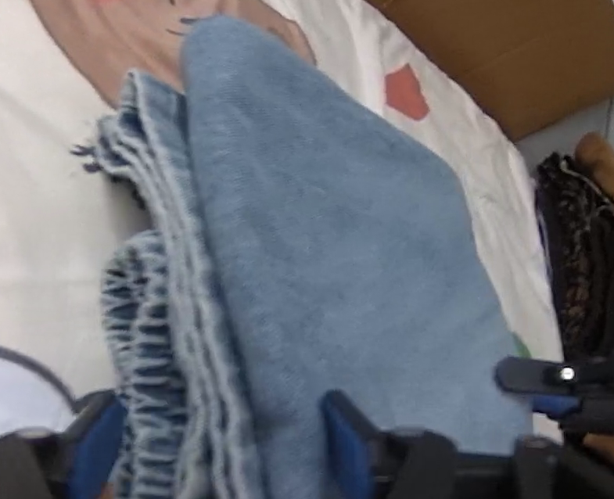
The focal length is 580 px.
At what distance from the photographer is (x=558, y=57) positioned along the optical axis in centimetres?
53.3

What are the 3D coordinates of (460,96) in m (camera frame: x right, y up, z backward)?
(0.158, 0.153, -0.554)

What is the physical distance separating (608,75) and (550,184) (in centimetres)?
14.0

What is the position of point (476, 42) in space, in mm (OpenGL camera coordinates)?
(180, 210, -548)

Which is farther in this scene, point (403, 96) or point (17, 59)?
point (403, 96)

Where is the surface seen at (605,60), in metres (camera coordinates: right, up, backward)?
(0.318, 0.193, -0.517)

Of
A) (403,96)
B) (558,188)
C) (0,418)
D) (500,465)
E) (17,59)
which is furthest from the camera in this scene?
(558,188)

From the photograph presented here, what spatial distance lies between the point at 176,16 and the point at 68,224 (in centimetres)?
13.8

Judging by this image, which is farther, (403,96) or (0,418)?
(403,96)

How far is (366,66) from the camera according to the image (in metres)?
0.425

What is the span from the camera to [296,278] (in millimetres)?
167

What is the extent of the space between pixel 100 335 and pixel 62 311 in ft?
0.055

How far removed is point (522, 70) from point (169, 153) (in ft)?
1.631

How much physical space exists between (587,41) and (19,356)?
0.566m

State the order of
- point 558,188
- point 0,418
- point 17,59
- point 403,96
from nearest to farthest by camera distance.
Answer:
point 0,418 → point 17,59 → point 403,96 → point 558,188

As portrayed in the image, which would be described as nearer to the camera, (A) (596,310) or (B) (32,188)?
(B) (32,188)

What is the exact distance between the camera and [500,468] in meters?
0.091

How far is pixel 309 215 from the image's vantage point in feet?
0.604

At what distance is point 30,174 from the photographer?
199mm

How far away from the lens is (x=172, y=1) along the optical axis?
0.282m

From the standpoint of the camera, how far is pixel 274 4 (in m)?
0.363

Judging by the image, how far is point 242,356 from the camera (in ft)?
0.486

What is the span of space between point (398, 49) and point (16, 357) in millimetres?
427
